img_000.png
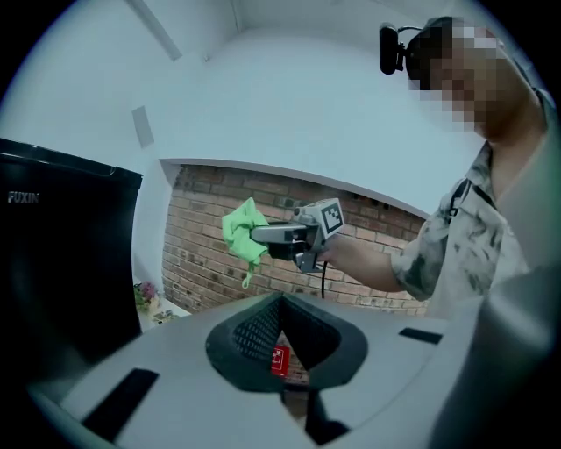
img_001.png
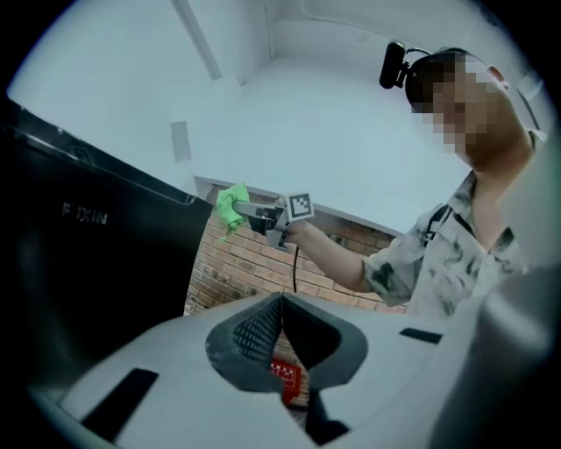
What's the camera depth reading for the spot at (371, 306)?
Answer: 597 mm.
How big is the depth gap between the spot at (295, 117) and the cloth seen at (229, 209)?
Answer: 330 mm.
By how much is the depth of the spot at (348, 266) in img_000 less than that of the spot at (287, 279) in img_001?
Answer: 391 mm.
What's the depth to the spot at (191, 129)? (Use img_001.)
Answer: 544 mm.
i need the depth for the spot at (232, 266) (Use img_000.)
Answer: 652 mm.
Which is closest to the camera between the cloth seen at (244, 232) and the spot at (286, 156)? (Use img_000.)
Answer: The cloth seen at (244, 232).
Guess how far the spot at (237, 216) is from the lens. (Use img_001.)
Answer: 312 mm.
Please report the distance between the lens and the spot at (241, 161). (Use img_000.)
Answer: 505 mm.
